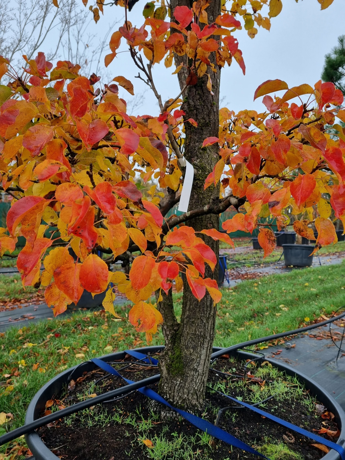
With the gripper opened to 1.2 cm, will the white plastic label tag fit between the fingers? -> No.
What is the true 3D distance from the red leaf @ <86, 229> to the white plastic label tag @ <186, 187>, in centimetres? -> ~54.0 cm.
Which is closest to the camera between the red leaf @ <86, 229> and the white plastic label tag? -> The red leaf.
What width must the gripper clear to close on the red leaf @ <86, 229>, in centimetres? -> ~5.0 cm.
